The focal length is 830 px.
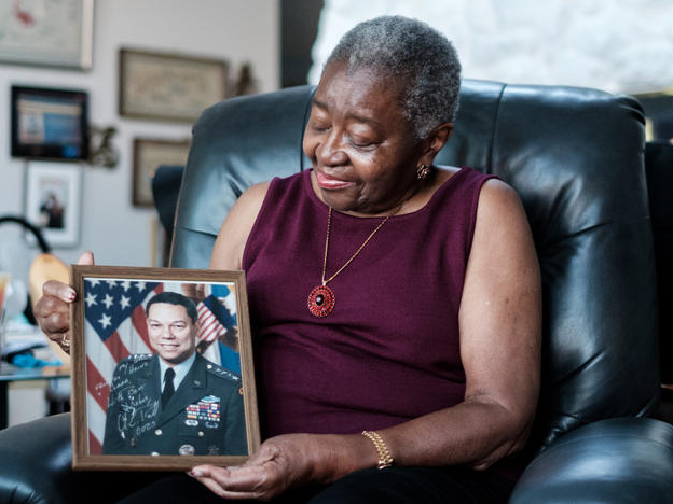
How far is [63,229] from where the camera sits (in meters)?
4.20

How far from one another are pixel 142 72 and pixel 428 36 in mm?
3269

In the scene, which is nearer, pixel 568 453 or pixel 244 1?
pixel 568 453

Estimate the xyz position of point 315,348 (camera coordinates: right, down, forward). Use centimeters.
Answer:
(-4, 16, 140)

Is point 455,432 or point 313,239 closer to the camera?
point 455,432

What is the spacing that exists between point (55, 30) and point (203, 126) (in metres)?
2.69

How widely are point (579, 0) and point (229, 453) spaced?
3.05 m

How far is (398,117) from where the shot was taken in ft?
4.40

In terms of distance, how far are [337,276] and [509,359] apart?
0.32m

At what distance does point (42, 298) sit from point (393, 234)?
1.88ft

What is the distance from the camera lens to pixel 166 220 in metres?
2.33

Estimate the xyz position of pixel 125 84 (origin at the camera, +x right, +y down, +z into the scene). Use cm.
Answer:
(-109, -87, 433)

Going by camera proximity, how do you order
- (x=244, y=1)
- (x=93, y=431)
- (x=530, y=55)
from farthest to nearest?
(x=244, y=1), (x=530, y=55), (x=93, y=431)

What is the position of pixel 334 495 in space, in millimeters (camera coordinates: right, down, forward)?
(-2, 310, 1057)

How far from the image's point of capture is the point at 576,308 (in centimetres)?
151

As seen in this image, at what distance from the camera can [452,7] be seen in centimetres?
393

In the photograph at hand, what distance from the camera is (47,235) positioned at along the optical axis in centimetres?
415

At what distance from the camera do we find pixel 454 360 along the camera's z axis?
1361mm

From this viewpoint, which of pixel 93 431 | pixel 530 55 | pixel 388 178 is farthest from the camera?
pixel 530 55

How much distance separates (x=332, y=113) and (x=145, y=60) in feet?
10.9

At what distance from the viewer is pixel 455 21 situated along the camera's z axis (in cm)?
393

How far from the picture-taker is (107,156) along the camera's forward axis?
4292 millimetres

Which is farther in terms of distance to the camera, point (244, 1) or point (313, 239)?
point (244, 1)
